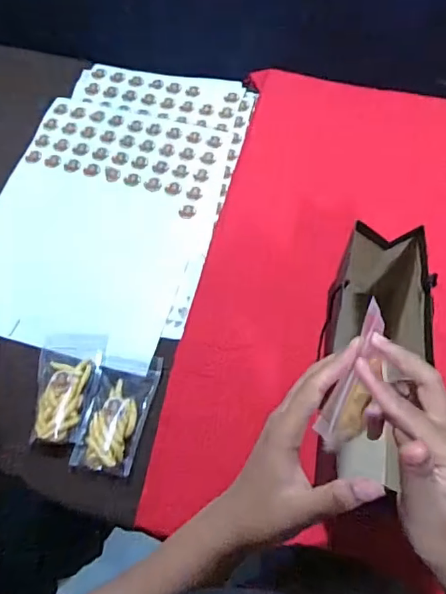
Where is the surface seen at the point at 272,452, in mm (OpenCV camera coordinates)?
(33, 104, 341)

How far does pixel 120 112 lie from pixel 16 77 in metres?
0.25

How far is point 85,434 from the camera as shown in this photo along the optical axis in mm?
703

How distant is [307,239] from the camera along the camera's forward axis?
822 mm

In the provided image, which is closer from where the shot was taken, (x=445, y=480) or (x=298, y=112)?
(x=445, y=480)

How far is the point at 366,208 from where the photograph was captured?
0.82 metres

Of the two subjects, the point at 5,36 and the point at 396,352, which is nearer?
the point at 396,352

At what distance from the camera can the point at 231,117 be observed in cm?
95.9

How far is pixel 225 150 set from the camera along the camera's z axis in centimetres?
93.0

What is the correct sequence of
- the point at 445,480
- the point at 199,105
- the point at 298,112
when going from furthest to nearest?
1. the point at 199,105
2. the point at 298,112
3. the point at 445,480

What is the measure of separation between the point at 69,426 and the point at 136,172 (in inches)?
18.20

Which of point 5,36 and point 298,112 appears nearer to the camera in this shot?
point 298,112

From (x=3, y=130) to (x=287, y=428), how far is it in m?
0.97

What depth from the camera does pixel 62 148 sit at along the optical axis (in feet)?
3.12

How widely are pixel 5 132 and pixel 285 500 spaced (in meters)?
0.99

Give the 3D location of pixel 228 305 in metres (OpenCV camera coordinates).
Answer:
(0.009, 0.014, 0.801)

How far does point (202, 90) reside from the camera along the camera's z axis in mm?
999

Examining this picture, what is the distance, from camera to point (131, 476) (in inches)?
26.72

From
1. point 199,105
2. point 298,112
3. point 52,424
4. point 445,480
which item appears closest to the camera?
point 445,480

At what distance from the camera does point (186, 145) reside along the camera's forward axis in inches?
36.86

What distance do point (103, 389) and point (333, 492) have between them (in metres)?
0.49

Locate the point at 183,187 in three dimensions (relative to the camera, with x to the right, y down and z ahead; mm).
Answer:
(-70, -194, 894)

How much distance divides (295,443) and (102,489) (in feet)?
1.59
